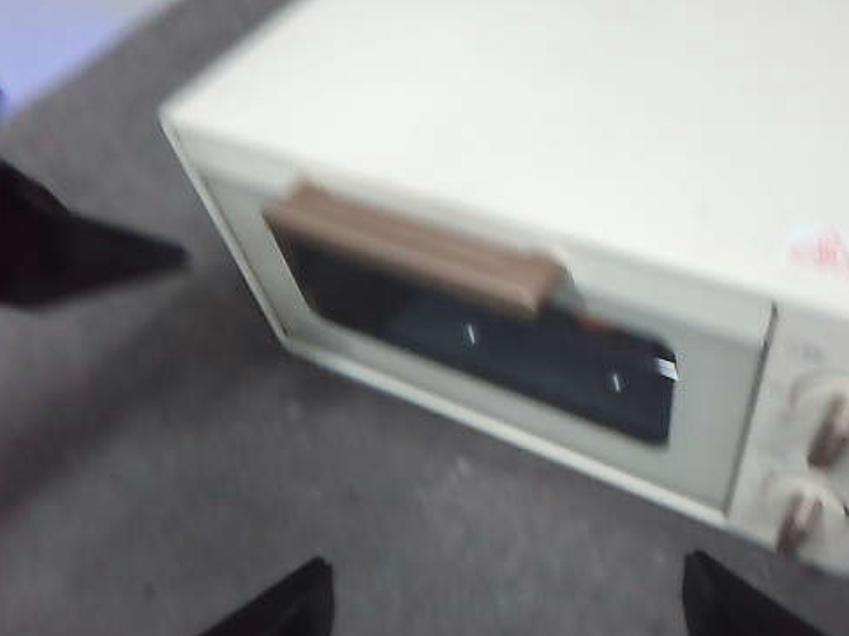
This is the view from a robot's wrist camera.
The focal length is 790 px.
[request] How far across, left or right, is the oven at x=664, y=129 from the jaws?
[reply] 0.065 metres to the right
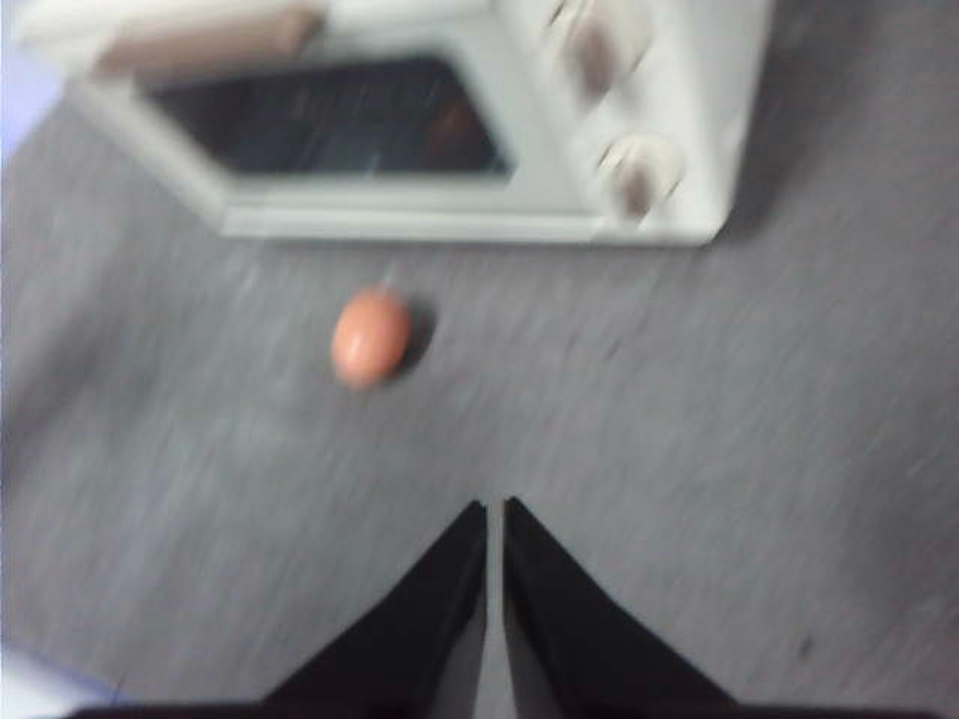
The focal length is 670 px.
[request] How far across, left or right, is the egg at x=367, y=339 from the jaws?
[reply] 0.071 metres to the left
